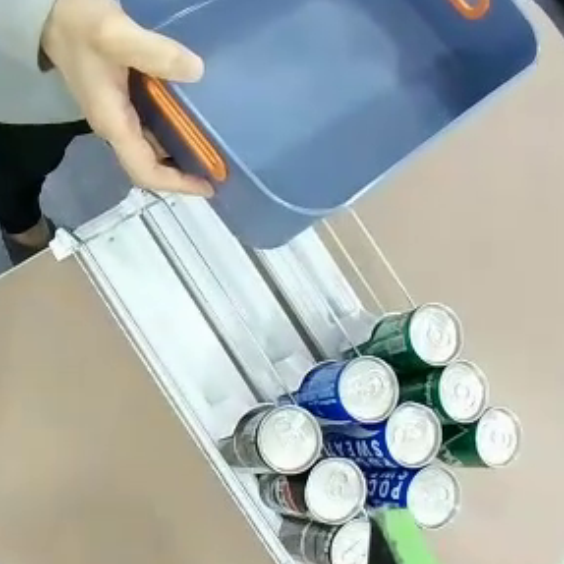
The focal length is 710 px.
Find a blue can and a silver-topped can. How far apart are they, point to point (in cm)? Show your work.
Blue can: pixel (429, 494), depth ≈ 52.0 cm
Silver-topped can: pixel (346, 392), depth ≈ 52.3 cm
Difference in the image plane ≈ 10.8 cm
Depth difference = 52.3 - 52.0 = 0.3 cm
Distance = √(difference in the image plane² + depth difference²) = √(10.8² + 0.3²) = 10.8 cm
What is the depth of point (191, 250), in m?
0.657
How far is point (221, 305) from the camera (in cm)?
65.4
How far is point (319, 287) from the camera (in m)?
0.680
